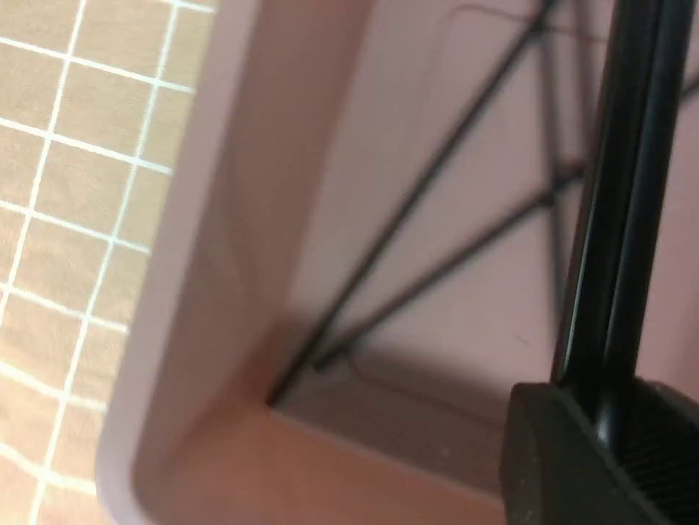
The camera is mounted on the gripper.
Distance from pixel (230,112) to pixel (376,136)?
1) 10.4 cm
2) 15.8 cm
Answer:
1
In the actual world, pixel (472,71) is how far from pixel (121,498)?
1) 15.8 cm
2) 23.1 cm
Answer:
2
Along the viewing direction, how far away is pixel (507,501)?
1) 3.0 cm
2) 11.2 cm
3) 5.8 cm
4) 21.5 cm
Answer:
2
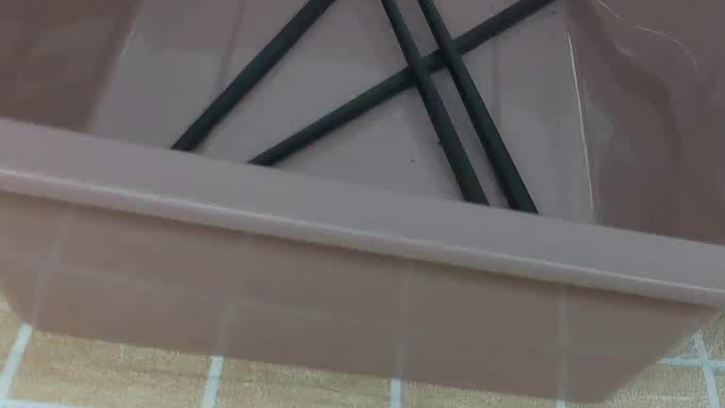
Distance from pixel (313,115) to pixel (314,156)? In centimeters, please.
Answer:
2.1 cm
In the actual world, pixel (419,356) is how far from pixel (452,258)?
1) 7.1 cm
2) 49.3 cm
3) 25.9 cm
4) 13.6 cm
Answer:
1
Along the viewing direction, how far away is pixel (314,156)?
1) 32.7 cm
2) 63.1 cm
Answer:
1
